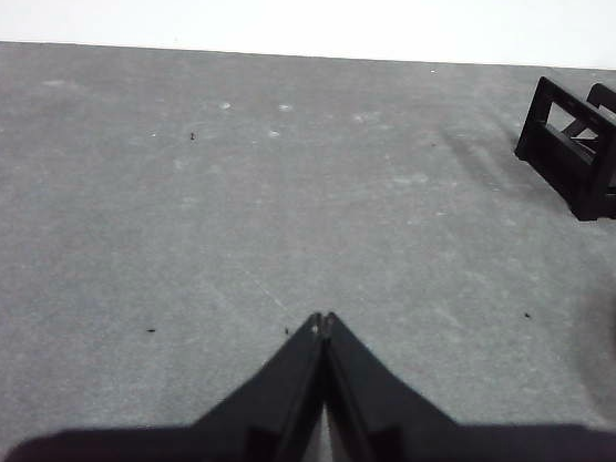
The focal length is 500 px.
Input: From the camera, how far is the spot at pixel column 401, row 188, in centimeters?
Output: Roughly 42.5 cm from the viewpoint.
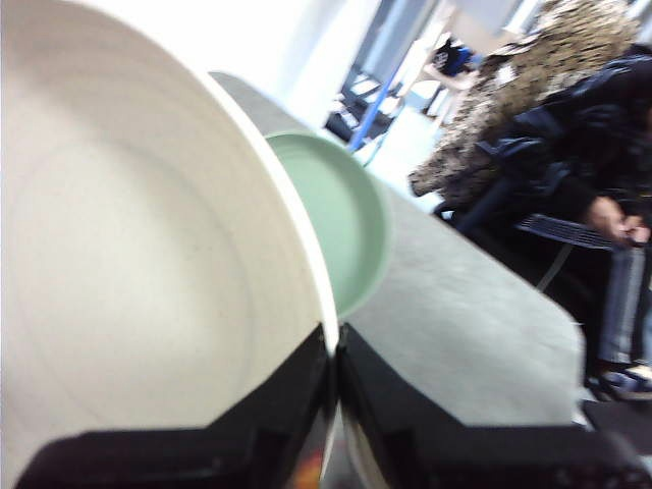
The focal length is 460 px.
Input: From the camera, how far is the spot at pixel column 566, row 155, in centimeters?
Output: Roughly 129.7 cm from the viewpoint.
